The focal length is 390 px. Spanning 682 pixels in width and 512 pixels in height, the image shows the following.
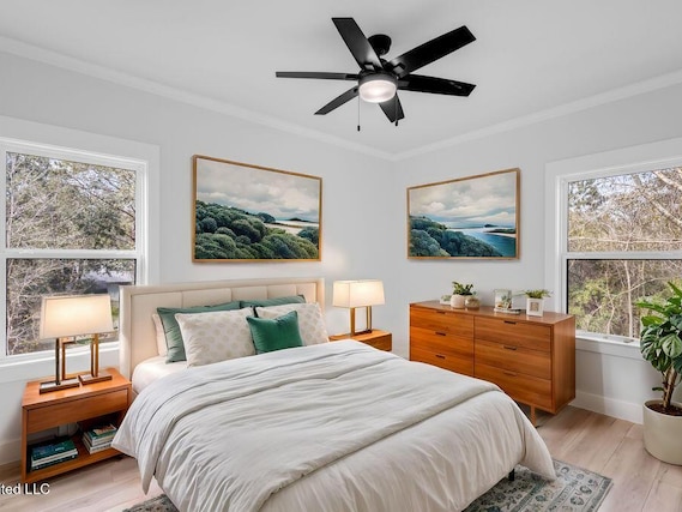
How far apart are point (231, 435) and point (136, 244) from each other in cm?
201

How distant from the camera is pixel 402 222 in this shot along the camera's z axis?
481 cm

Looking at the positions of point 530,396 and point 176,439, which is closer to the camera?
point 176,439

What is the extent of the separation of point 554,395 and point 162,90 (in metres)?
3.85

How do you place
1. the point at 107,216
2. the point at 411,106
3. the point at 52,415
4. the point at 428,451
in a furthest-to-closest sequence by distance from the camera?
the point at 411,106 > the point at 107,216 > the point at 52,415 > the point at 428,451

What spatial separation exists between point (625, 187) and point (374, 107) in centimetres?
219

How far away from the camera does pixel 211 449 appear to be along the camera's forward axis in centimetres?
153

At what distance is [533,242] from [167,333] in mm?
3297

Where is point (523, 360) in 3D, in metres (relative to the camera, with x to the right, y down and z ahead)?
(1.47, 0.84, 3.18)

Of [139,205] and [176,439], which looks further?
[139,205]

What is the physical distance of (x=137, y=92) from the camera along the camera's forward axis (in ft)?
9.46

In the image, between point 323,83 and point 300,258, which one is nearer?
point 323,83

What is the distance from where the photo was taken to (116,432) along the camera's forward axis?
2358 mm

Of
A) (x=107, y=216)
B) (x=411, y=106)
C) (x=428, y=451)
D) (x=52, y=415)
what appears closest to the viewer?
(x=428, y=451)

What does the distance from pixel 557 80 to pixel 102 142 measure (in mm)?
3385

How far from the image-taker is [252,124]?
3556 mm

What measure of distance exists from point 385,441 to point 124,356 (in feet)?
6.85

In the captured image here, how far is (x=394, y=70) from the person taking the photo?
84.8 inches

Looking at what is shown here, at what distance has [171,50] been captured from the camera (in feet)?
8.13

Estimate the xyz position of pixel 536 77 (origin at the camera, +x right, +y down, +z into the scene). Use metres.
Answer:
(1.43, -1.31, 2.90)

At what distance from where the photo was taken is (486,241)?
4.05 m

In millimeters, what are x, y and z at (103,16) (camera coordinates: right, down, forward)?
(-1336, -1348, 2120)

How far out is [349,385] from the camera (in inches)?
83.6
